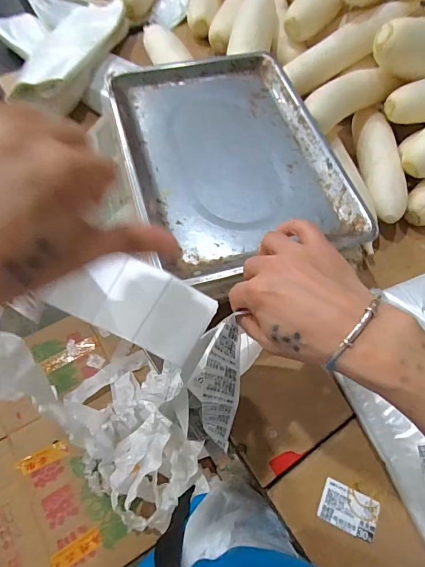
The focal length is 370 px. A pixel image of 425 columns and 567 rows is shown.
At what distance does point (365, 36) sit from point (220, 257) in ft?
1.558

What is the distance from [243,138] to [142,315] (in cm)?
30.5

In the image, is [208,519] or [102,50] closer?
[208,519]

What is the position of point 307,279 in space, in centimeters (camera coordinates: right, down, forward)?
(6.1, -0.3, 23.7)

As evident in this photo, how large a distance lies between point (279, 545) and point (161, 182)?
0.419 metres

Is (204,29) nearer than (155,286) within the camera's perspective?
No

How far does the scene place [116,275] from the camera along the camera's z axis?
0.969 feet

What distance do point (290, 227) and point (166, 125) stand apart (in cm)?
27.4

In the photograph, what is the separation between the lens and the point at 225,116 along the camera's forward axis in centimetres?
49.2

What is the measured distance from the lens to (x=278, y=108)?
49.5 centimetres

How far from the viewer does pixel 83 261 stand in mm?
178

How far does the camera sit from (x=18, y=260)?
15.1 centimetres

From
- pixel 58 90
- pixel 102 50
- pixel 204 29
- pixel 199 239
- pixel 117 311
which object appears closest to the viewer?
pixel 117 311

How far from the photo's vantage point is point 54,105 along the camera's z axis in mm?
568

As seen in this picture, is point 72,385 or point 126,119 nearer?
point 126,119

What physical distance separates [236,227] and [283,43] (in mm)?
456

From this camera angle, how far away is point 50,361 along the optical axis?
125.5cm

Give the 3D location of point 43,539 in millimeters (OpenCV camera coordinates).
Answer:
(-476, 721, 1038)

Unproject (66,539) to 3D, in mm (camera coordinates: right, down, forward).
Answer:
(-412, 723, 1043)

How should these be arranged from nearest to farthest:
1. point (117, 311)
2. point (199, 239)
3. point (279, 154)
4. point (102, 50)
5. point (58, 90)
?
point (117, 311) → point (199, 239) → point (279, 154) → point (58, 90) → point (102, 50)

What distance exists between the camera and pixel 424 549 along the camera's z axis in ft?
1.209

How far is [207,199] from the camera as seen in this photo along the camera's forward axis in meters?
0.428

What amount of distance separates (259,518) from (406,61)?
0.657 m
